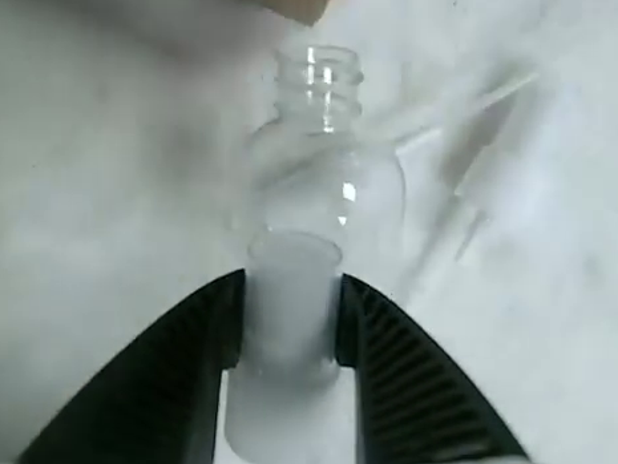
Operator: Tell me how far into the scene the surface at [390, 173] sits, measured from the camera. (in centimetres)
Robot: Roughly 18.6 centimetres from the viewpoint.
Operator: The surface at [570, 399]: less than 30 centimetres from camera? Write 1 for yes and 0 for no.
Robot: 1
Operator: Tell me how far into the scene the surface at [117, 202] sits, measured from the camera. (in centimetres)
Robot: Roughly 19.0 centimetres.
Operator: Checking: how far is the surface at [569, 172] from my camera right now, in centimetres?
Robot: It's 18.9 centimetres away.
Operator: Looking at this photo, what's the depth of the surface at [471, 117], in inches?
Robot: It's roughly 7.3 inches from the lens.
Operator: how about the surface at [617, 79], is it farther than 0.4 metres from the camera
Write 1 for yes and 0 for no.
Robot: 0
